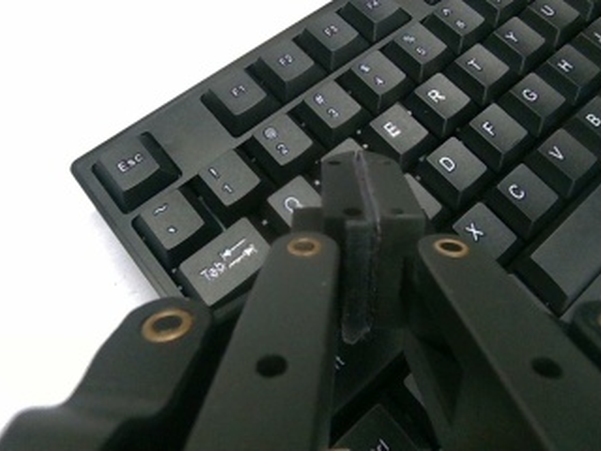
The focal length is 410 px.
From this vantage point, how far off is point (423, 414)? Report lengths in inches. 4 inches
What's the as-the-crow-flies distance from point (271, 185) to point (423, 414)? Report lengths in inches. 3 inches
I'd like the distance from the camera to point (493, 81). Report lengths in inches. 5 inches
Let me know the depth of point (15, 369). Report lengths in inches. 5 inches
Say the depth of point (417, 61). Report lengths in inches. 5 inches
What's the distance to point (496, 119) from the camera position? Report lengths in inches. 5 inches
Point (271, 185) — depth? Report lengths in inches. 5 inches
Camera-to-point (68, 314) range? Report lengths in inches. 5 inches
